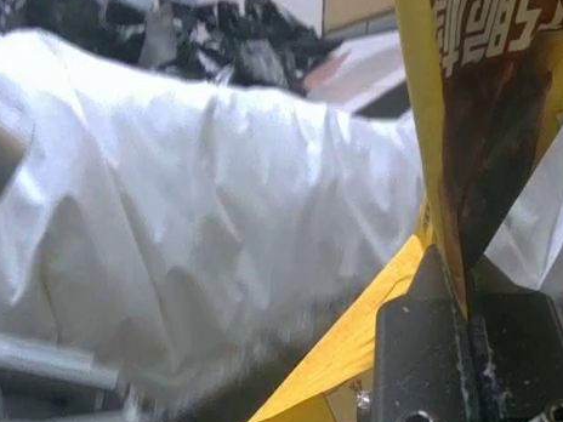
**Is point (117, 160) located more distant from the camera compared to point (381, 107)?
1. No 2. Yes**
1

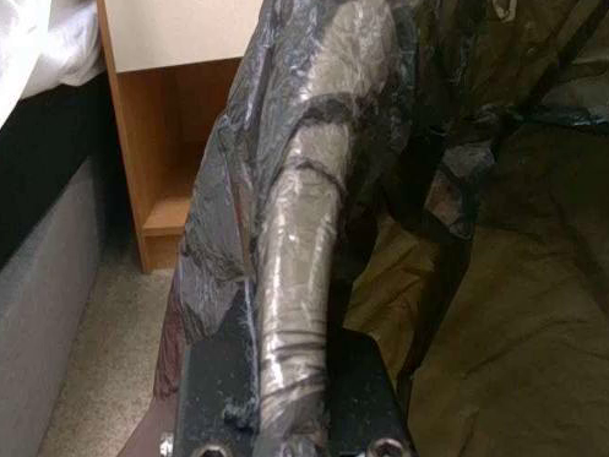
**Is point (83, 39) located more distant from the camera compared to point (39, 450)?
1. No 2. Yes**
2

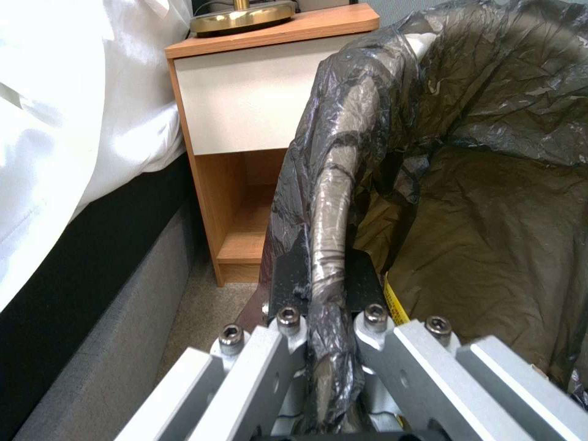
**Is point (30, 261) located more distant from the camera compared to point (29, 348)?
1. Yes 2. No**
2

